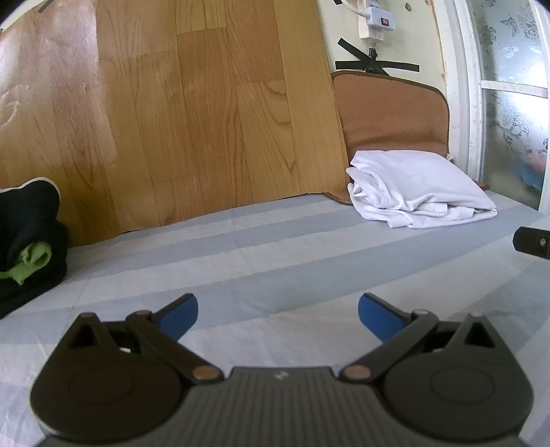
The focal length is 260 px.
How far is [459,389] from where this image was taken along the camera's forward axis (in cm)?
4.3

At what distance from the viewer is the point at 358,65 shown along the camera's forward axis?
15.99 inches

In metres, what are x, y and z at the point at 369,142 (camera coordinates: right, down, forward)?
(0.184, -0.187, 0.468)

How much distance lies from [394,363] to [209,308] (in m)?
0.187

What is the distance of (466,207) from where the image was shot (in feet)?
0.963

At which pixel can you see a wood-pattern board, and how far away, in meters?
(171, 113), 0.380 meters

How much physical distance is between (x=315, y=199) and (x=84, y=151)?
1.450 feet

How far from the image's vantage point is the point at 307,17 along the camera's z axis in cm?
34.8

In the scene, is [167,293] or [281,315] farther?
[167,293]

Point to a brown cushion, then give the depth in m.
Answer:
(392,113), 0.447 m

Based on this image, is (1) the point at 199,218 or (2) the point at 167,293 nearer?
(2) the point at 167,293

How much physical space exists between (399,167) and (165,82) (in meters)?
0.407

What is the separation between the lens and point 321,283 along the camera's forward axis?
0.772 feet

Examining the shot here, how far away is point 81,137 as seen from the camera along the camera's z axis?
1.126 ft

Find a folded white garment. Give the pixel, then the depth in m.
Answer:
(416, 187), 0.315 m

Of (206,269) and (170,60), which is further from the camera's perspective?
(170,60)

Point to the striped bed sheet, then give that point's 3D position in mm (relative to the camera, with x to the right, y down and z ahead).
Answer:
[275,261], at (-2, 27, 281)

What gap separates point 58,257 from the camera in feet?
0.876

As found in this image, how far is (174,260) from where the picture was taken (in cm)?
30.6

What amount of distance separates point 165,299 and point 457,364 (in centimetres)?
24.7

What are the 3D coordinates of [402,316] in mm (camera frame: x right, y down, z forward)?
(51, 33, 94)
